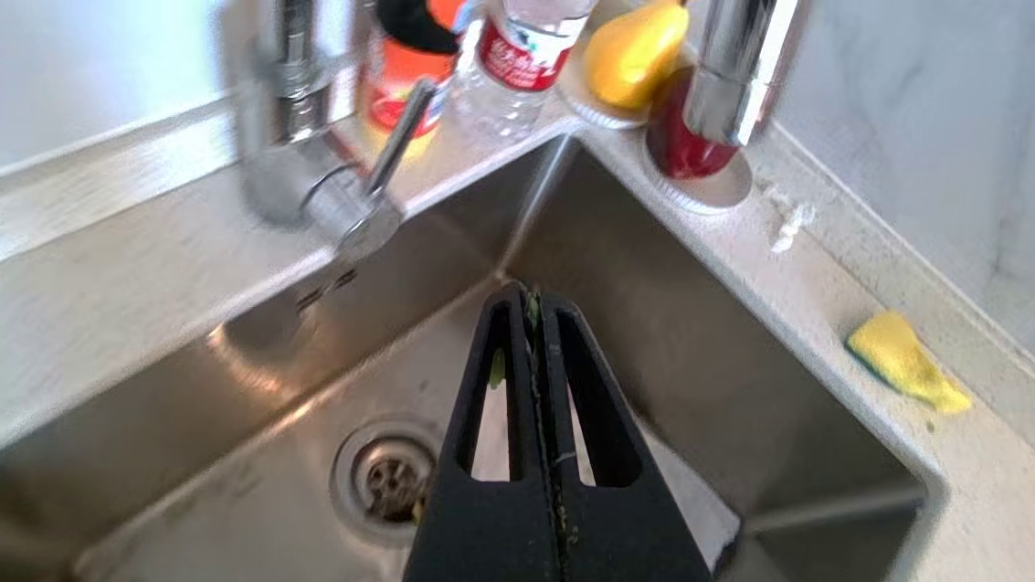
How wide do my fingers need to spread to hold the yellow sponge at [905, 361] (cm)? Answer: Just about 3.9 cm.
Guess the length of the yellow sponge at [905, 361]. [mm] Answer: I'd guess 94 mm.
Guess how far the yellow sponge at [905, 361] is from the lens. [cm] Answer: Roughly 44.7 cm.
